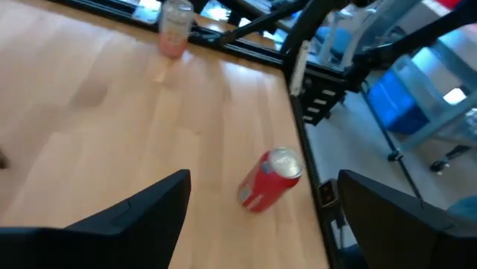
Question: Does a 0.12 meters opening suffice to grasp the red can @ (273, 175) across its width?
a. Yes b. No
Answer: a. Yes

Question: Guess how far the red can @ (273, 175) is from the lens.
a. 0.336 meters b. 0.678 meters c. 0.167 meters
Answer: a. 0.336 meters

